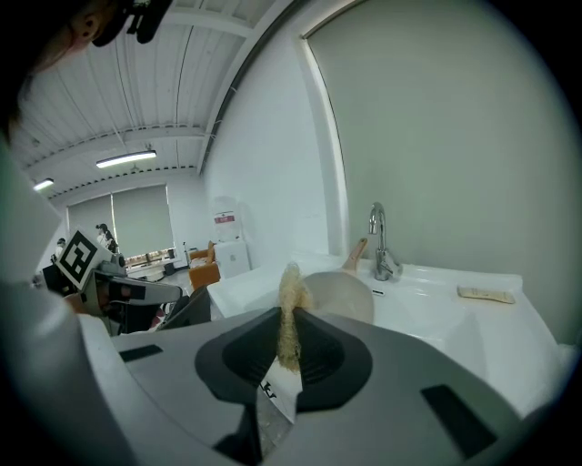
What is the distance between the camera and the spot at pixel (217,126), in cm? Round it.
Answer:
Somewhere near 171 centimeters.
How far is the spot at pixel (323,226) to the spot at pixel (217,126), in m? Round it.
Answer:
Around 2.42 meters.
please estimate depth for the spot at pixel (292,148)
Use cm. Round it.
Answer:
It's about 69 centimeters away.
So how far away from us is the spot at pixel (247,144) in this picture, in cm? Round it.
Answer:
Approximately 105 centimeters.
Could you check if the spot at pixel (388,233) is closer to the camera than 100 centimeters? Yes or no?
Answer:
yes
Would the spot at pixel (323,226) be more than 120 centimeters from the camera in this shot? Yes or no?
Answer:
no
